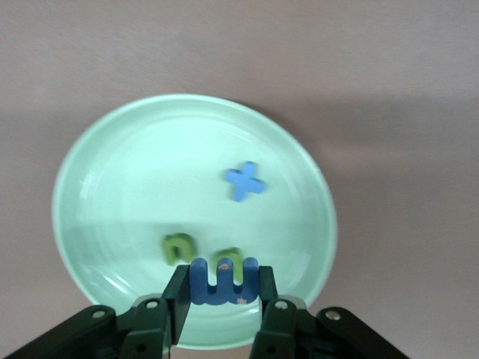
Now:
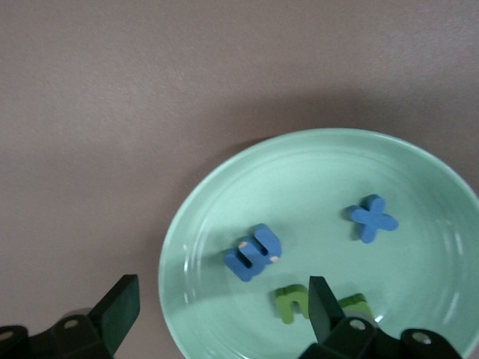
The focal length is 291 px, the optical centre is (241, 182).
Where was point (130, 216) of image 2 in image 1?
[40, 156]
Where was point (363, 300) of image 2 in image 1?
[237, 253]
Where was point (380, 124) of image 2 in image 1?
[259, 102]
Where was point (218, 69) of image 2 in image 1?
[123, 34]
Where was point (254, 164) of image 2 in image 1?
[145, 121]
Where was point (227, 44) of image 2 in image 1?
[131, 13]
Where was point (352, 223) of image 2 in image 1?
[227, 183]
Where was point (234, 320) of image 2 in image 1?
[128, 259]
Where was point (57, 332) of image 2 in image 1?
on the gripper
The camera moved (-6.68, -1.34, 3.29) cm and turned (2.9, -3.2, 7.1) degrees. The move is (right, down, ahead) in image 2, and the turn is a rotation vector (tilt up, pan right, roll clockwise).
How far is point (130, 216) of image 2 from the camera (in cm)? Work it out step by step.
Same point in image 1: (40, 156)
Lens distortion: small
Corrected for the turn = (40, 156) rotated by (-2.9, 3.2, -7.1) degrees = (63, 195)
Parallax in x = 63 − 130 = -67 px
Pixels from centre = 63 − 241 = -178 px
Depth = (focal length × move right − pixels from centre × move ahead) / parallax = (291 × (-6.68) − (-178) × 3.29) / (-67) = (-1943.88 − (-585.62)) / (-67) = -1358.26 / (-67) = 20.3 cm
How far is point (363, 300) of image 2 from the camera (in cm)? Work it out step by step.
Same point in image 1: (237, 253)
Lens distortion: small
Corrected for the turn = (237, 253) rotated by (-2.9, 3.2, -7.1) degrees = (263, 268)
Parallax in x = 263 − 363 = -100 px
Pixels from centre = 263 − 241 = 22 px
Depth = (focal length × move right − pixels from centre × move ahead) / parallax = (291 × (-6.68) − 22 × 3.29) / (-100) = (-1943.88 − 72.38) / (-100) = -2016.26 / (-100) = 20.2 cm
